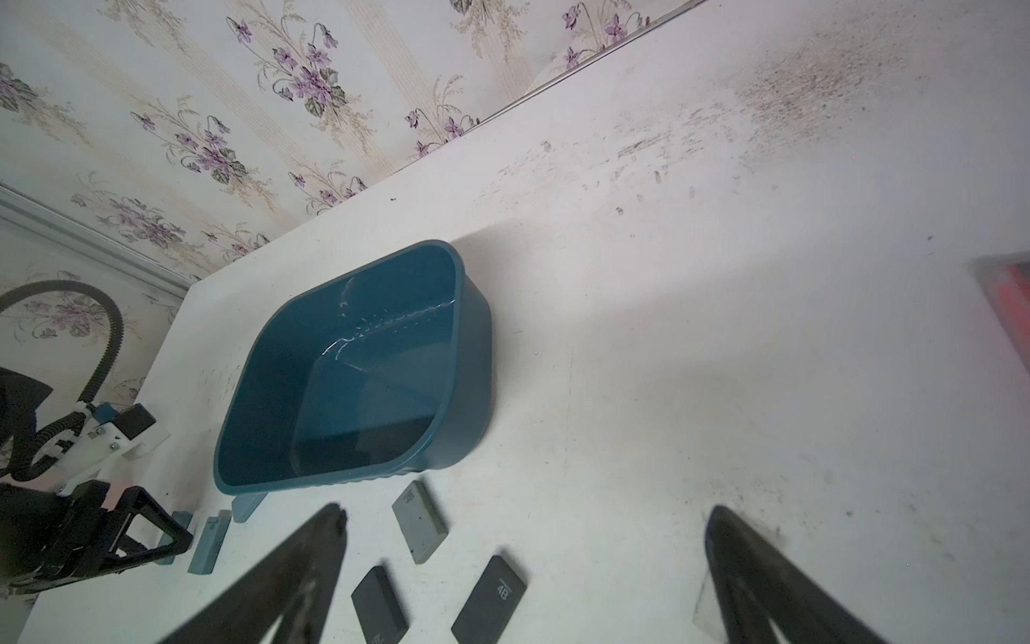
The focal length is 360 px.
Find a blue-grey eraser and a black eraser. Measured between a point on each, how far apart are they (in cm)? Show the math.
Blue-grey eraser: pixel (205, 555), depth ~ 34.1 cm
Black eraser: pixel (480, 622), depth ~ 20.8 cm
Gap in the image plane ~ 27.8 cm
Depth gap = 34.1 - 20.8 = 13.3 cm
Total distance = sqrt(gap in the image plane**2 + depth gap**2) = sqrt(27.8**2 + 13.3**2) = 30.8 cm
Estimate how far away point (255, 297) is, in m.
0.553
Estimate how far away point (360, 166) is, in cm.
54.9
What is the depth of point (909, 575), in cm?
14.9
